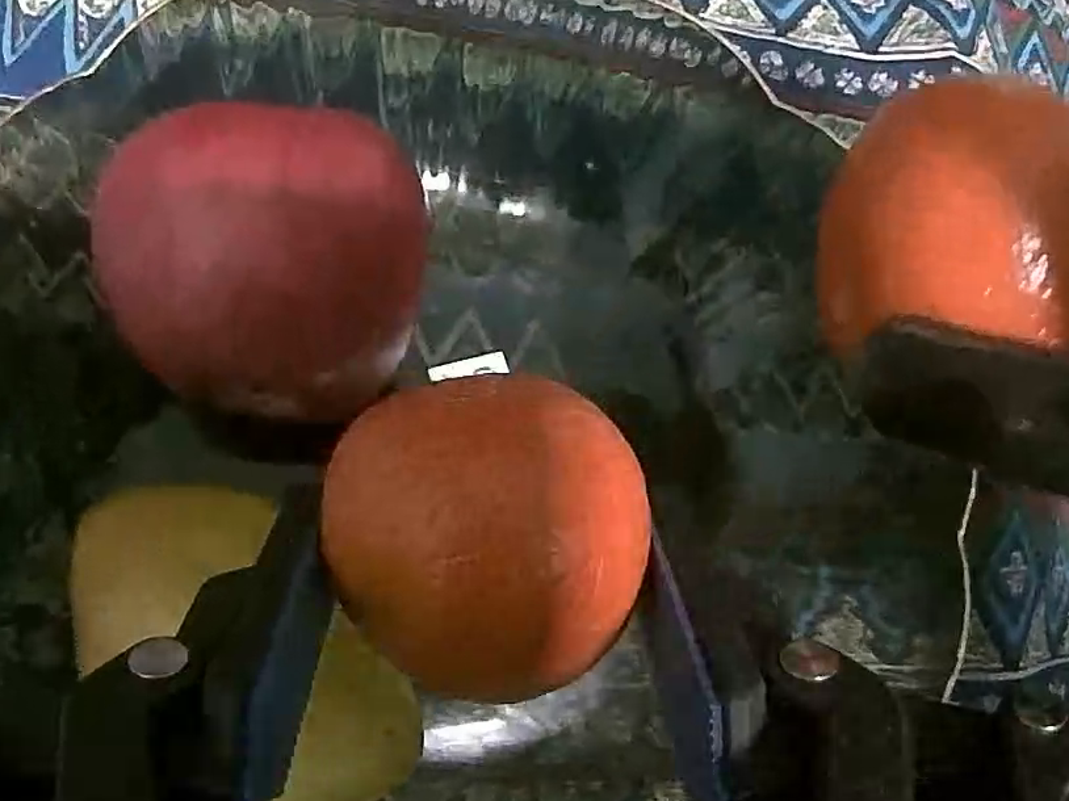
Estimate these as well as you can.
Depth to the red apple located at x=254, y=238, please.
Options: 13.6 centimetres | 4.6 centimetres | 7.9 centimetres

13.6 centimetres

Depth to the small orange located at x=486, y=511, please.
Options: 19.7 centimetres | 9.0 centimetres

9.0 centimetres

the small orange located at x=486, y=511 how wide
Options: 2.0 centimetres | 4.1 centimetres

4.1 centimetres

